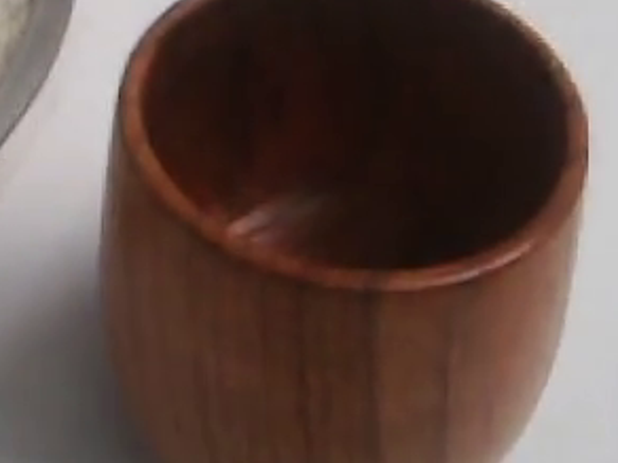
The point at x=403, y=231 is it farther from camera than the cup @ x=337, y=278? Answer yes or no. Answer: Yes.
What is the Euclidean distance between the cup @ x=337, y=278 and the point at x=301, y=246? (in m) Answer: 0.068 metres.
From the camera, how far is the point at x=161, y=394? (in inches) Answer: 6.1 inches.
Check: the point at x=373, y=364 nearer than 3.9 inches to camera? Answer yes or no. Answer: No.
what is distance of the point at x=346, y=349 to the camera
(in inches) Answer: 5.3 inches.
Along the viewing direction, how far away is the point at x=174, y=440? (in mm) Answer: 162 millimetres.
